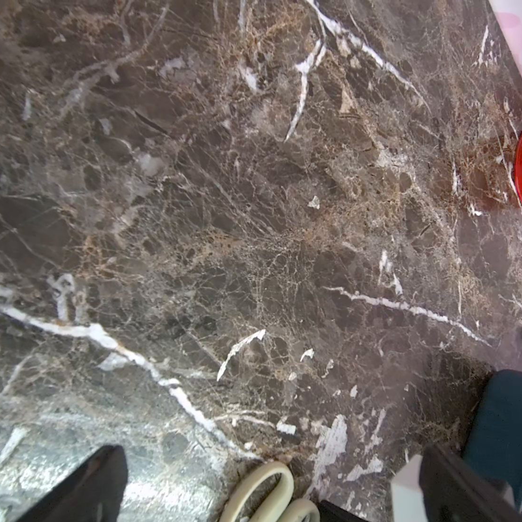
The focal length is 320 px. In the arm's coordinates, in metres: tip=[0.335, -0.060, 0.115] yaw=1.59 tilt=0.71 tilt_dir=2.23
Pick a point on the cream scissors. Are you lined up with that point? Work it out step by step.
Cream scissors: at (277, 518)
Spot straight below the gripper: (169, 368)
Gap right in the picture: about 0.072 m
Gap up in the picture: about -0.113 m
Picture right, in the arm's axes = (cos(yaw), sin(yaw)) = (cos(1.59), sin(1.59)) = (-0.019, 1.000)
Picture up, in the arm's axes = (-sin(yaw), cos(yaw)) = (-1.000, -0.019)
Move = gap right * picture right + gap up * picture up = 0.072 * (-0.019, 1.000) + (-0.113) * (-1.000, -0.019) = (0.112, 0.074) m
Goal = tip + move = (0.335, -0.060) + (0.112, 0.074) = (0.447, 0.014) m
Length of the move = sqrt(0.112^2 + 0.074^2) = 0.134 m
Lined up (within 0.02 m)? 0.134 >= 0.02, so no
